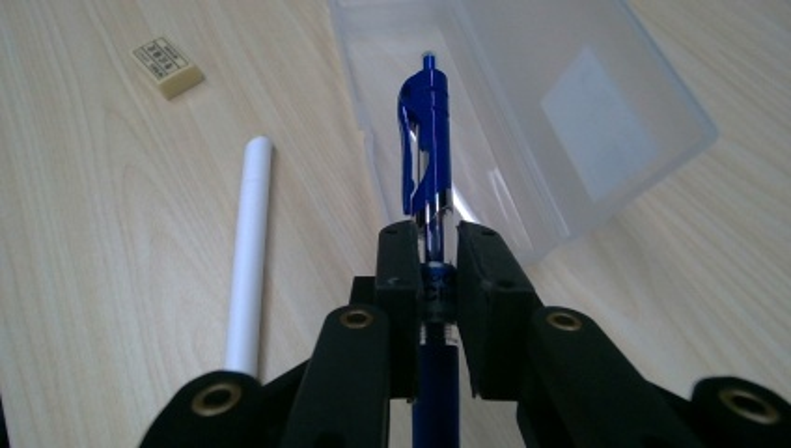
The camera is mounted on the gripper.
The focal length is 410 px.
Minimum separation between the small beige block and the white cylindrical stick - 0.058 meters
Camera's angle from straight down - 26°
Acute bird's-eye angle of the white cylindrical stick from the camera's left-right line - 86°
